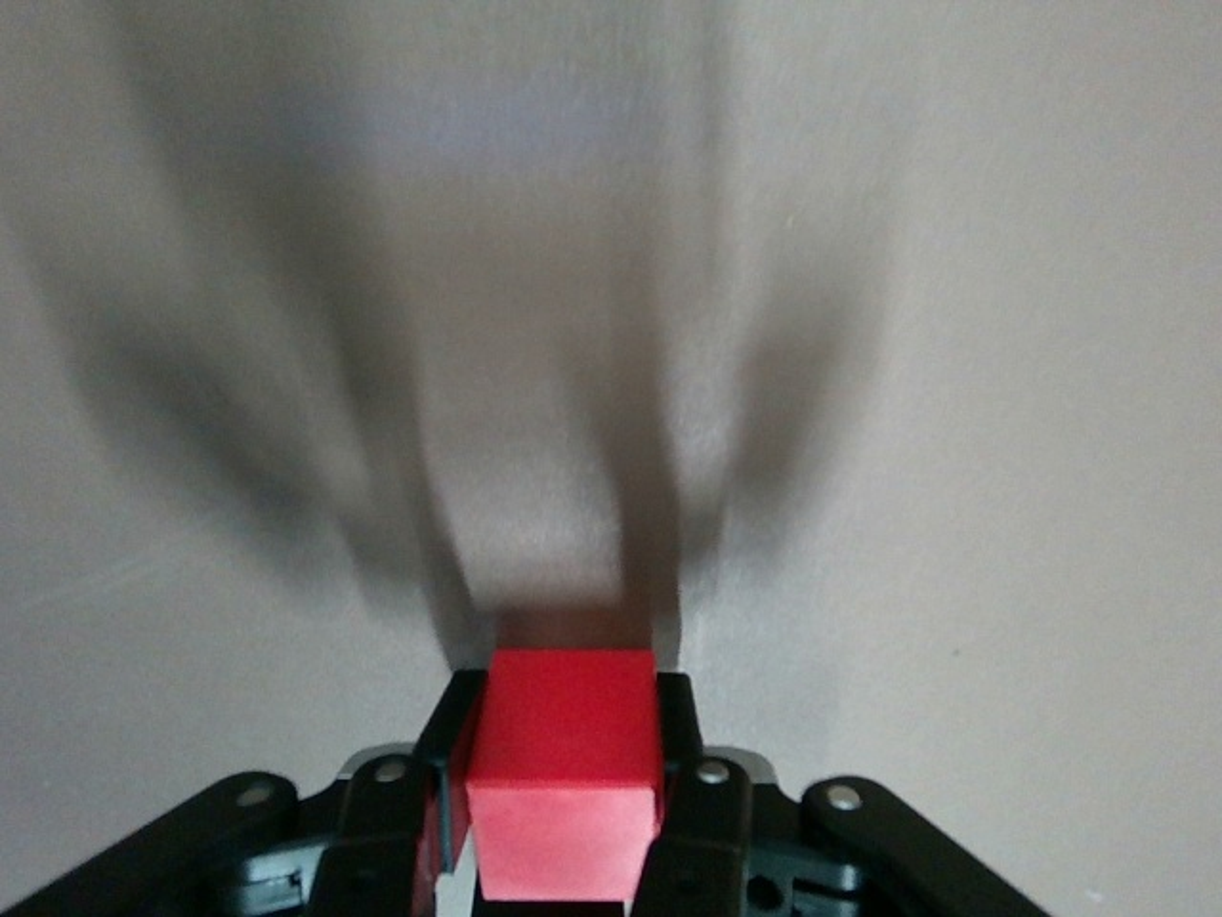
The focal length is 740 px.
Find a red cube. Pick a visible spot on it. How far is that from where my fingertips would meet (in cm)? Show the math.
Where the fingertips would meet: pixel (570, 746), depth: about 16.4 cm
Red cube: pixel (566, 759), depth: about 12.6 cm
Forward = object depth - fingertip depth = 12.6 - 16.4 = -3.8 cm
Right of the fingertips: about 0.2 cm
Down from the fingertips: about -1.2 cm
Distance = sqrt(forward^2 + right^2 + down^2) = sqrt((-3.8)^2 + 0.2^2 + (-1.2)^2) = 4.0 cm
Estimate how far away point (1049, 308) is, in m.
0.128
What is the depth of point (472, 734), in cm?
14.3
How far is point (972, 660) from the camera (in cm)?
16.6
